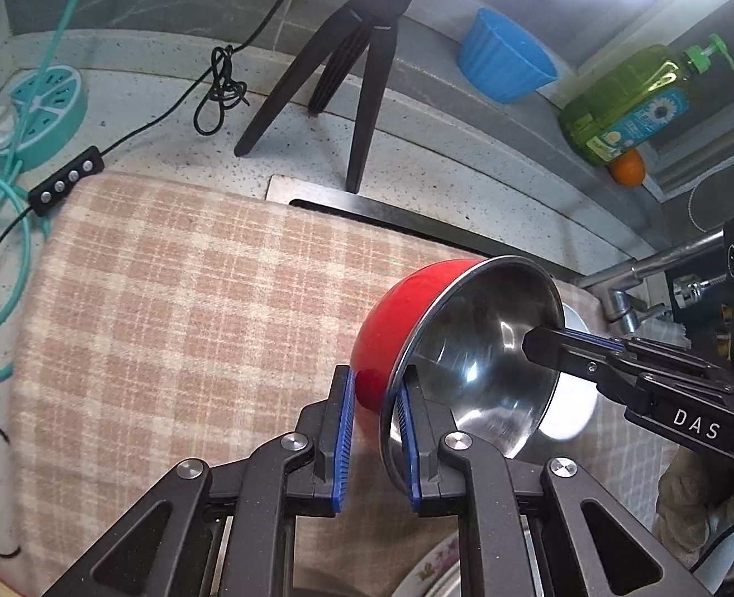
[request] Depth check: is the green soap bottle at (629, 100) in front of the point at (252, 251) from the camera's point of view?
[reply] No
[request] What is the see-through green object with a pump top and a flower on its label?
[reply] Bottle
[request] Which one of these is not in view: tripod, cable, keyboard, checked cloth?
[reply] Keyboard
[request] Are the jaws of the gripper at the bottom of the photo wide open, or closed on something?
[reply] Closed on a rim
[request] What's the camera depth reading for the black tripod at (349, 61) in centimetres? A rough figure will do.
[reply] 22 cm
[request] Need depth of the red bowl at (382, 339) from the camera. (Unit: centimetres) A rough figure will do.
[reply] 11 cm
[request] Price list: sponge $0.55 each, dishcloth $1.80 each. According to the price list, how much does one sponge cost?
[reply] One sponge costs $0.55.
